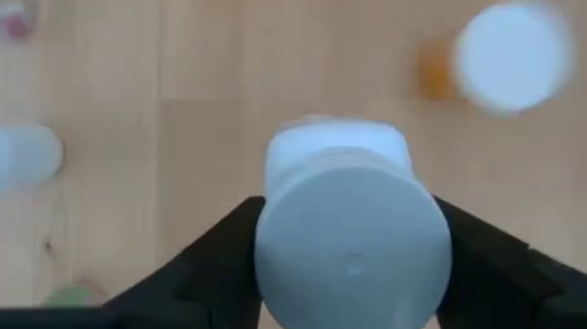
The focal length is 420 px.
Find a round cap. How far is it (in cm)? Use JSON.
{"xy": [275, 256], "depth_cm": 8.0}
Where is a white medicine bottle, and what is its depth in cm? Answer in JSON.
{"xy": [353, 256], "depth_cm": 8.0}
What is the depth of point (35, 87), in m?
0.23
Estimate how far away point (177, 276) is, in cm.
6.5
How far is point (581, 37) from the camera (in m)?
0.24
